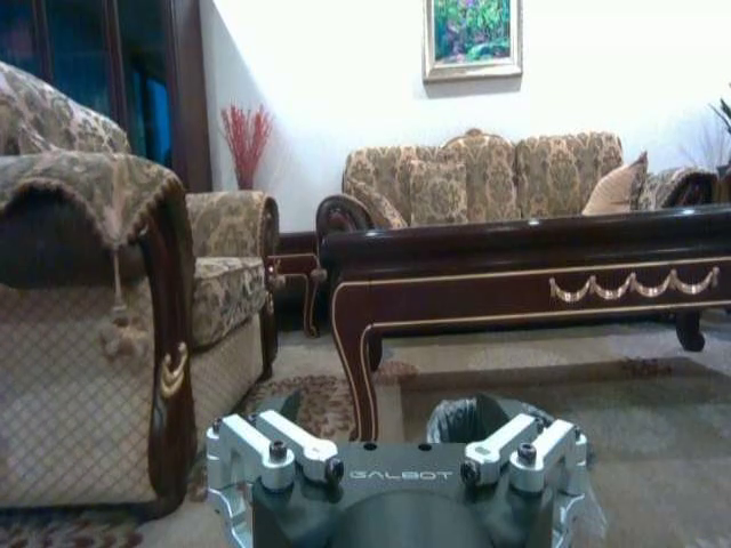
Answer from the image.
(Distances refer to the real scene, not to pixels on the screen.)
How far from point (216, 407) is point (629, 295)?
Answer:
1.25 m.
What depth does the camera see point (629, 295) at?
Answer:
1.01 m.
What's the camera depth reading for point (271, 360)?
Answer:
1.72 m.
